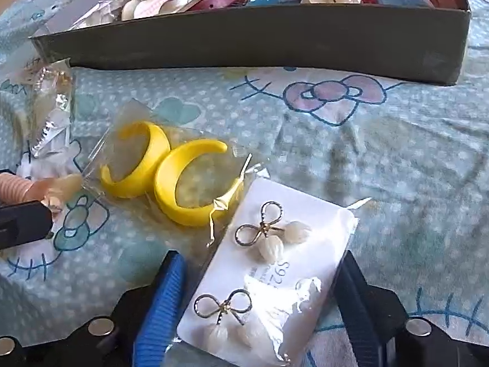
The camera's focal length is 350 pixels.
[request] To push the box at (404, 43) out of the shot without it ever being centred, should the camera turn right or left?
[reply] Left.
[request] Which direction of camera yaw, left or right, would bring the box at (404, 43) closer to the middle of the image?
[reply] Right.
